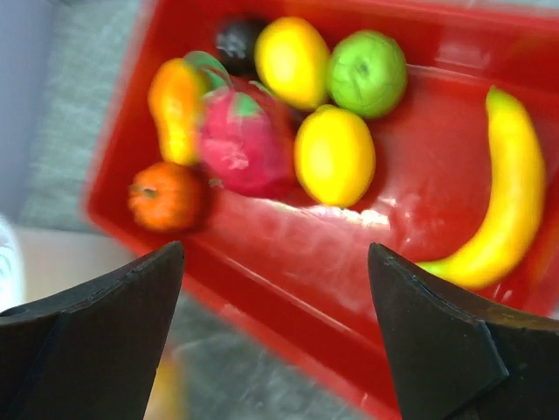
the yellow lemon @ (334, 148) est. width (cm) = 7
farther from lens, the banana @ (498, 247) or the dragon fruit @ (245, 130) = dragon fruit
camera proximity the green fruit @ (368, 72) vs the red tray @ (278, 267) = green fruit
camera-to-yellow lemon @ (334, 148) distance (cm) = 28
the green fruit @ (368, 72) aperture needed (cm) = 7
